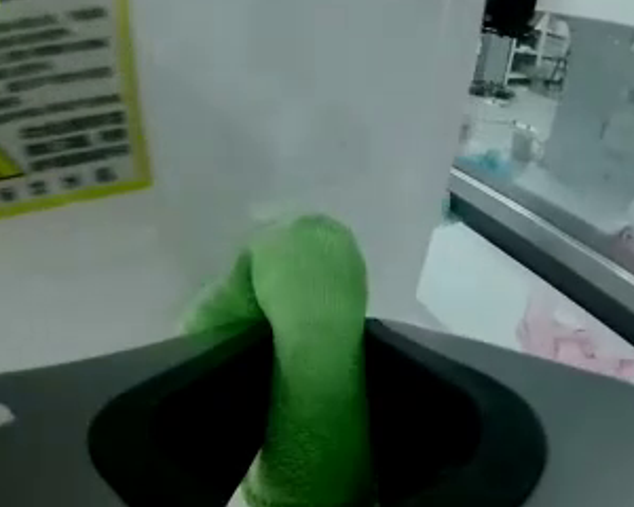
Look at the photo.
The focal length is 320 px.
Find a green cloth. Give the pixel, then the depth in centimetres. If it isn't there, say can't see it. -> (309, 362), 9 centimetres
